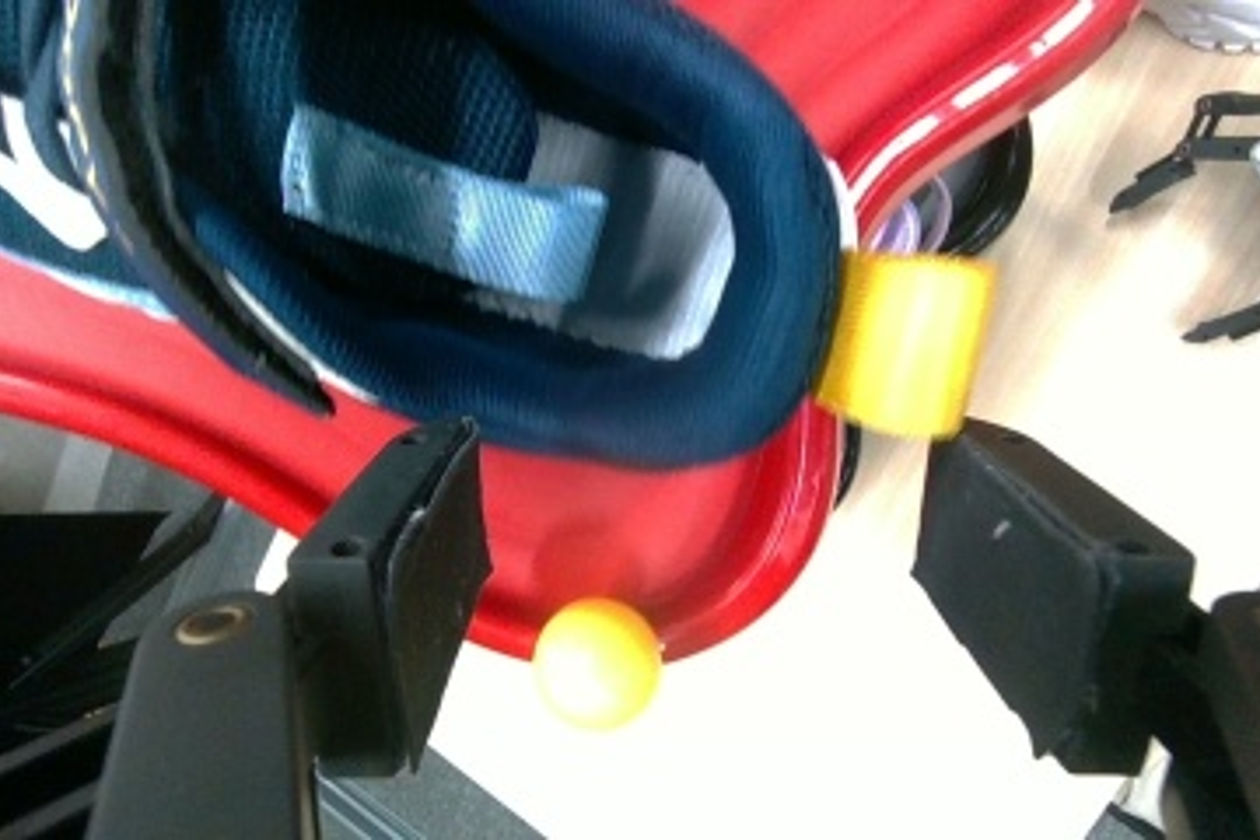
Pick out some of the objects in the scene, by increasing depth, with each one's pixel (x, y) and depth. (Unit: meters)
1. yellow block: [904, 355], 0.090 m
2. orange ball: [596, 663], 0.172 m

